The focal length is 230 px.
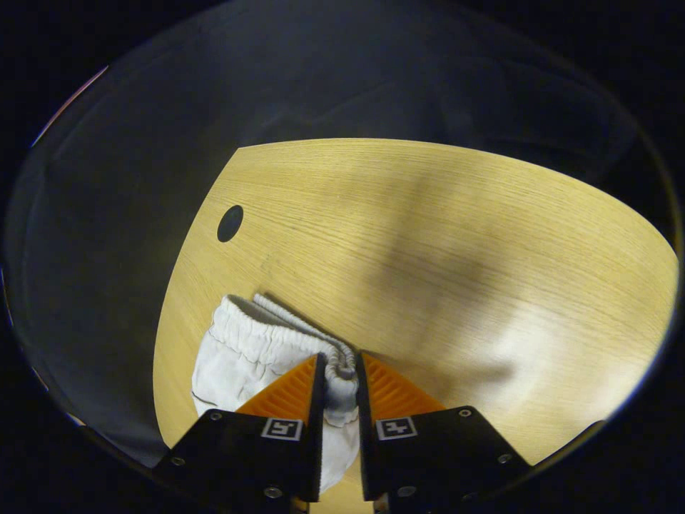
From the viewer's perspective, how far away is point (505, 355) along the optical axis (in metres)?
0.09

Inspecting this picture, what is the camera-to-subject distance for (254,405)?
0.07m

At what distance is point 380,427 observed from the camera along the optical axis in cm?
5.6

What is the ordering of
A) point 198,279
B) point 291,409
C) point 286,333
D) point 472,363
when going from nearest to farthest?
point 291,409 < point 472,363 < point 286,333 < point 198,279

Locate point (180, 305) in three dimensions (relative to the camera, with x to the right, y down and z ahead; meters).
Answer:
(-0.244, 0.082, 0.272)

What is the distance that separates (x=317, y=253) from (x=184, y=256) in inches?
10.93

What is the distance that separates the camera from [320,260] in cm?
17.1

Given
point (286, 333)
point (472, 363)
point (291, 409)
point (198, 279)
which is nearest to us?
point (291, 409)

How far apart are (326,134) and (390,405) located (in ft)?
1.57

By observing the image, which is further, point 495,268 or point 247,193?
point 247,193

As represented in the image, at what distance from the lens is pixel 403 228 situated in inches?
5.81

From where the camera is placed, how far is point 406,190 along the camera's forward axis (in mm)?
157

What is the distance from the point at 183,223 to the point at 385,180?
34.3 centimetres

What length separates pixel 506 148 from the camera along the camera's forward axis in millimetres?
481

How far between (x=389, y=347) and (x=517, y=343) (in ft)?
0.25

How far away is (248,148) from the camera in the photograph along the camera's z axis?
33.8 centimetres

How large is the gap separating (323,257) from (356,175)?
8.6 centimetres

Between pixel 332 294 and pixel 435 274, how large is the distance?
0.07 metres

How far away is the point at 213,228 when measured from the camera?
11.10 inches

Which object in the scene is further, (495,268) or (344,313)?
(344,313)

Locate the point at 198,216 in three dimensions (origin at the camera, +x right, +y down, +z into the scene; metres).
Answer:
(-0.246, -0.080, 0.330)

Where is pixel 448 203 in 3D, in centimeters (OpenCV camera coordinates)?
(7.1, -4.1, 13.7)
